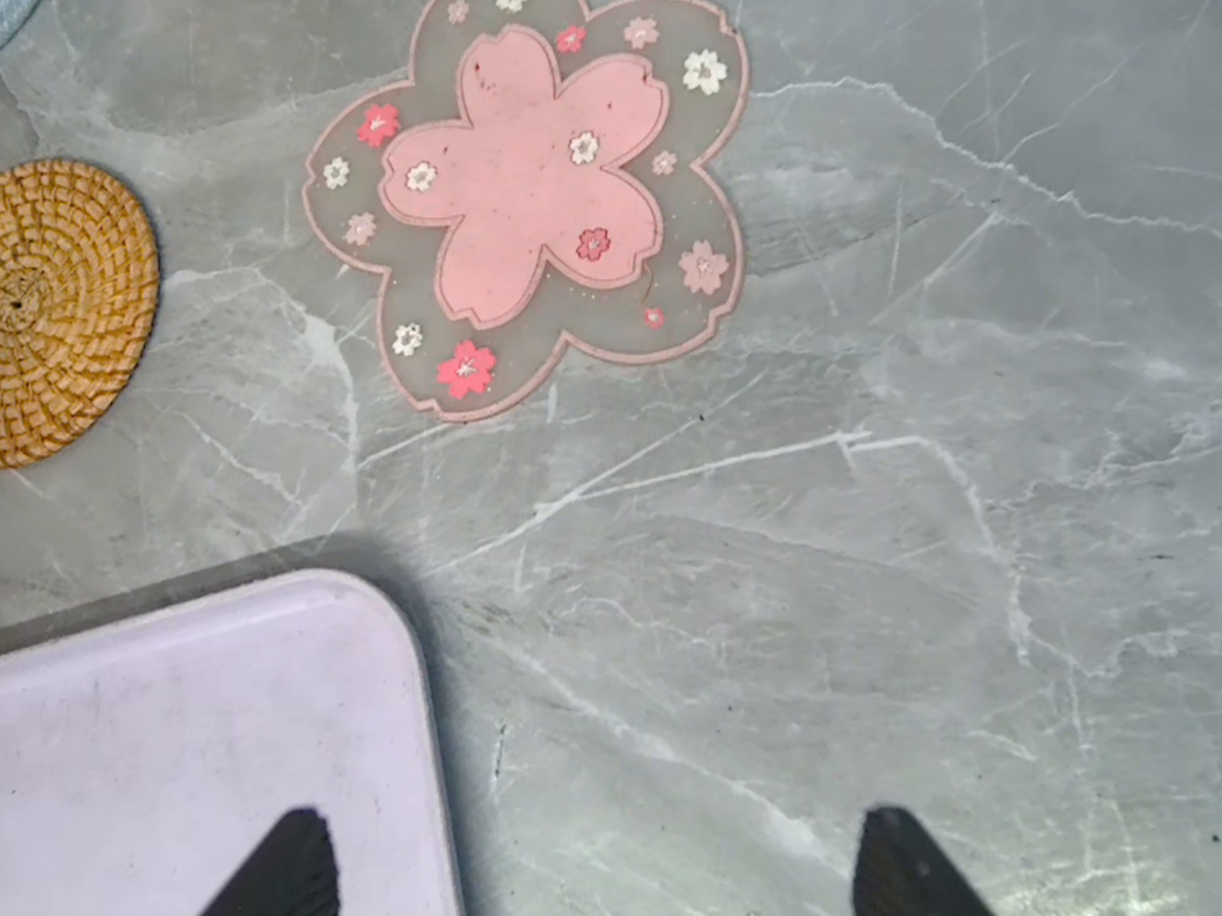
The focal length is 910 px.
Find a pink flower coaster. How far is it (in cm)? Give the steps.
Position in the image: (510, 180)
Endpoints: (322, 239), (741, 107)
Size in pixels = √((741 − 322)² + (239 − 107)²) = 439 px
Real size ≈ 14.6 cm
Distance from the camera = focal length × real size / size in pixels = 910 × 14.6 / 439 = 30.3 cm
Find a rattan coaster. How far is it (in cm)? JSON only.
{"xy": [22, 310], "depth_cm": 32.6}
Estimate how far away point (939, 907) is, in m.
0.078
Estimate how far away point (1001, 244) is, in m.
0.268
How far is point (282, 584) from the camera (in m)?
0.270
